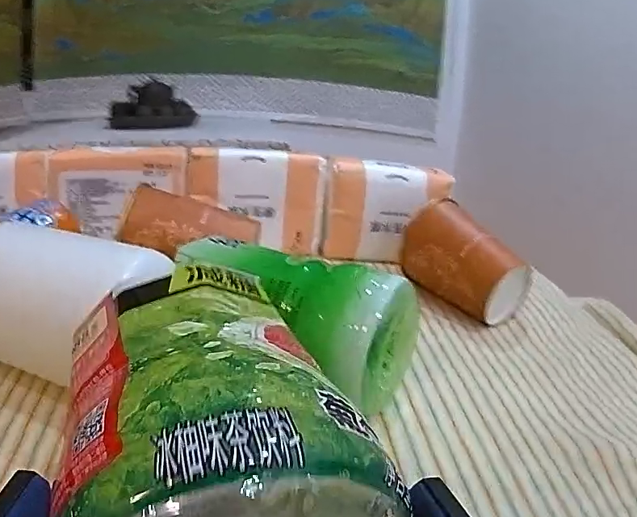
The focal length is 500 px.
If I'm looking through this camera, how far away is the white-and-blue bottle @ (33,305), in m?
0.182 meters.
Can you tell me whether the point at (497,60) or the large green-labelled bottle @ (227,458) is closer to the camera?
The large green-labelled bottle @ (227,458) is the nearer one.
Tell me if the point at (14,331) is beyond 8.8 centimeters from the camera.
Yes.
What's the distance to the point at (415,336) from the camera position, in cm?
I'd estimate 24.4 centimeters.
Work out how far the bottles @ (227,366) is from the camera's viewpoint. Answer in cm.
About 10.2 centimeters from the camera.
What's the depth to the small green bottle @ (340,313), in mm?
About 204 millimeters.
